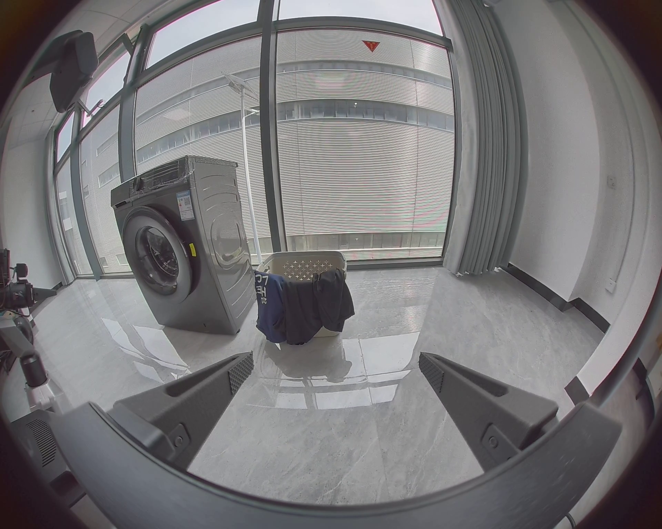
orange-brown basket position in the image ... Not in frame.
